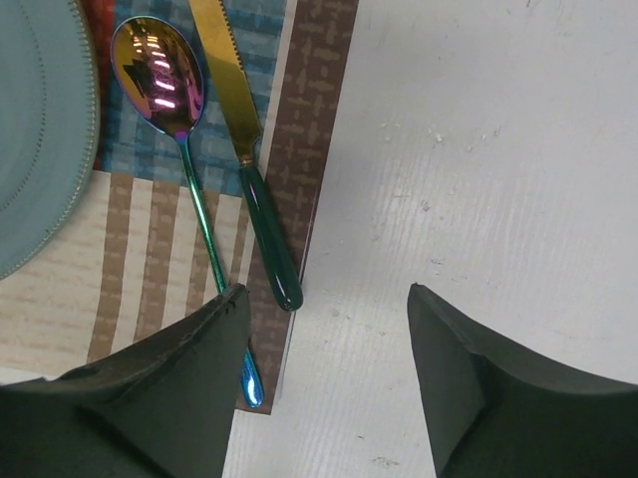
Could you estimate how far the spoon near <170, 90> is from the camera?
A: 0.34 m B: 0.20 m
B
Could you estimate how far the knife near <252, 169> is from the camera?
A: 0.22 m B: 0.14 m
A
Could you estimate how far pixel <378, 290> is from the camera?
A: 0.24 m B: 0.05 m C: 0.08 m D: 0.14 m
A
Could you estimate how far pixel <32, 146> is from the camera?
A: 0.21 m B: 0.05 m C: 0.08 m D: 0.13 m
A
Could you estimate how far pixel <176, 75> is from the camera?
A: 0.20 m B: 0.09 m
A
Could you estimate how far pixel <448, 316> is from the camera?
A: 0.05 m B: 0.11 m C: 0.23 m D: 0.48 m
B
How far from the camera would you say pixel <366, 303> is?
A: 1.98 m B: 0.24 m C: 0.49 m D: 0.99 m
B
